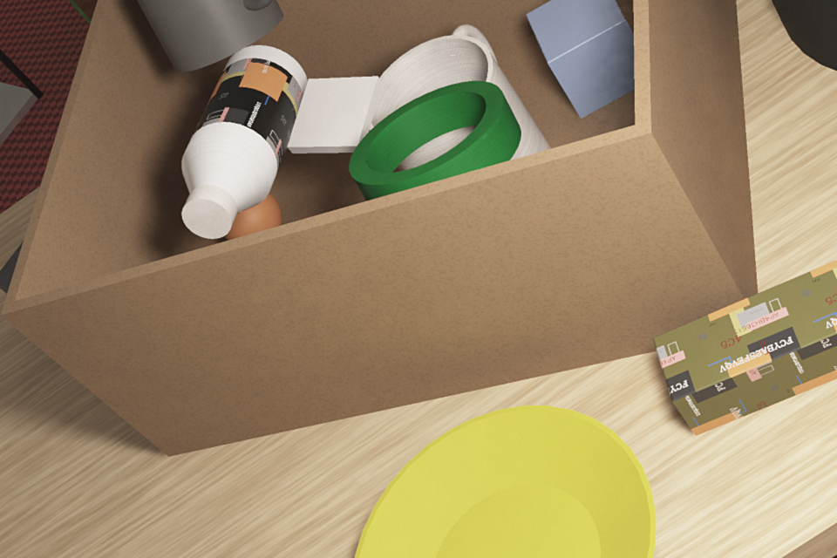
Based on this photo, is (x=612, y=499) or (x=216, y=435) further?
(x=216, y=435)

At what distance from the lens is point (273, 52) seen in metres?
0.95

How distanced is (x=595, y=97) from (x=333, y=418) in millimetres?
269

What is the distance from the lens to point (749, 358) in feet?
2.50

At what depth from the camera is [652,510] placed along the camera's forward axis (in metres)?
0.75

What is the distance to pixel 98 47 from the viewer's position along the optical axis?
1003 millimetres

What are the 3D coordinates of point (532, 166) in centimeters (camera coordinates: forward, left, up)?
(72.7, -5.6, 5.5)

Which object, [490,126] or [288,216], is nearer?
[490,126]

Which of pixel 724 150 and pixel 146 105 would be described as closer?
pixel 724 150

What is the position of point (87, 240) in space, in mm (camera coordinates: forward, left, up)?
(943, 210, 25)

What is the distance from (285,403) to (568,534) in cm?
21.2

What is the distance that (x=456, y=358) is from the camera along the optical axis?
2.834ft

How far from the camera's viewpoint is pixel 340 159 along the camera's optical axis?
1.07 meters

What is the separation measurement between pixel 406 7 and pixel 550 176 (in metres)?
0.35

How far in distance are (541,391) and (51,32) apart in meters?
2.18

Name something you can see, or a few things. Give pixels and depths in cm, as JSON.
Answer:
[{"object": "bottle", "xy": [241, 138], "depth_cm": 88.5}]

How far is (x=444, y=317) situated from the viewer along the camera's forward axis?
0.83 meters

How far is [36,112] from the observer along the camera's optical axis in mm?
2684
